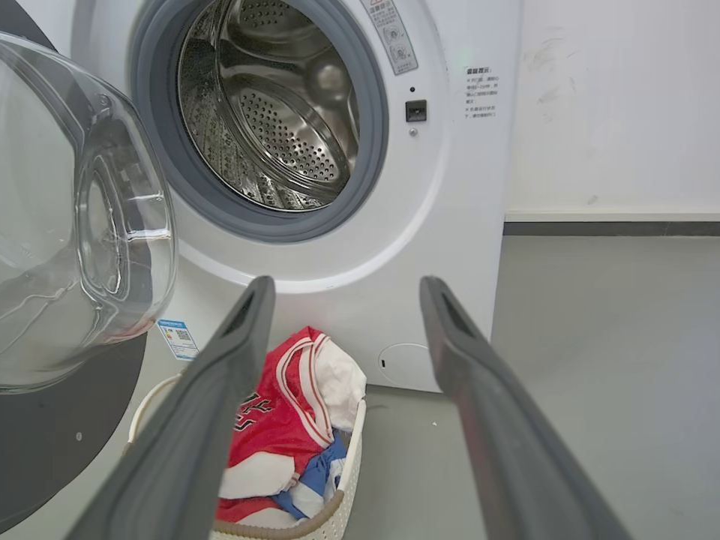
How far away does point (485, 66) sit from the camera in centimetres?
35.1

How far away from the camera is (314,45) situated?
28.00 inches

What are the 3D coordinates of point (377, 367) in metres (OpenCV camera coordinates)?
(0.029, 0.163, 0.631)

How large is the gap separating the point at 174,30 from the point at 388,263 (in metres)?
0.394

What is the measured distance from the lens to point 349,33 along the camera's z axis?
37.7 cm

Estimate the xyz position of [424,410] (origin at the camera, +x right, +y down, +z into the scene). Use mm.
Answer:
(111, 241, 647)

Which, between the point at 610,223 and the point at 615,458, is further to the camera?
the point at 610,223

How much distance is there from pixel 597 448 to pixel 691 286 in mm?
503

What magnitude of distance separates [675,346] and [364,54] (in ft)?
2.466

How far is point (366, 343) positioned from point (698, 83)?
2.954ft

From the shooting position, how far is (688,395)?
613 mm

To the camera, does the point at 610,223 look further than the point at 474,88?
Yes

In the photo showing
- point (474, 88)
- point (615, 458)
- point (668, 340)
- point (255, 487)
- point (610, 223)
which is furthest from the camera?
point (610, 223)

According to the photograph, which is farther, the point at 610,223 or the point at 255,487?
the point at 610,223

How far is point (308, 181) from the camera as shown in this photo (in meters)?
0.878

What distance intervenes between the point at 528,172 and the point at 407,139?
0.673m

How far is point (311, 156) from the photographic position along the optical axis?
85.5 centimetres

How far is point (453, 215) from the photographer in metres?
0.445

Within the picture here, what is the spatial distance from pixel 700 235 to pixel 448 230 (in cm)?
91.8

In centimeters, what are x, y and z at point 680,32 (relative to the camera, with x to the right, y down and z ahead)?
(65.4, -48.4, 74.5)

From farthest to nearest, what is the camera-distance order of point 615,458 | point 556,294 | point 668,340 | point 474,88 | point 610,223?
point 610,223 → point 556,294 → point 668,340 → point 615,458 → point 474,88

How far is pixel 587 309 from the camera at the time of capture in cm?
80.3

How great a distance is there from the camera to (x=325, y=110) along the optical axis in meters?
0.795
